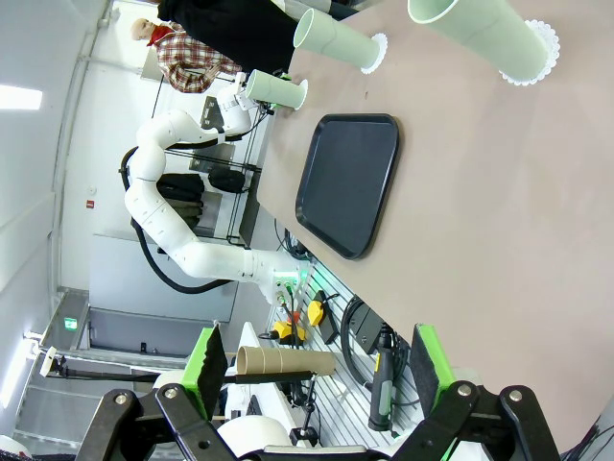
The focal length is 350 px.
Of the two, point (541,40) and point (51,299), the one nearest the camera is point (541,40).
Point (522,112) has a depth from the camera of 33.1 centimetres.
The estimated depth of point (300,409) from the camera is 98.0 centimetres.
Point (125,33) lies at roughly 325.5 centimetres from the camera.
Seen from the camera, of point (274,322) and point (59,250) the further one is point (59,250).
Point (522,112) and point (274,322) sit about 103.7 centimetres from each other.
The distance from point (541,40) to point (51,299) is 502.8 centimetres.
